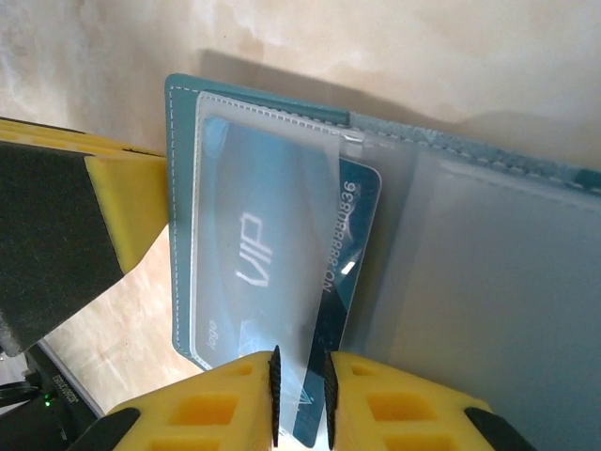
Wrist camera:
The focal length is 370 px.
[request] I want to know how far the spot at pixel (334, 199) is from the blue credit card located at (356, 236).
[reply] The distance is about 9 mm.
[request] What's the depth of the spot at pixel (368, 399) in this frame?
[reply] The camera is 68 mm from the spot at pixel (368, 399).
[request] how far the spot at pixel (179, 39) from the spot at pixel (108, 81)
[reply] Looks like 55 mm.
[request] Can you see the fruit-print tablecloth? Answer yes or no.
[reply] No
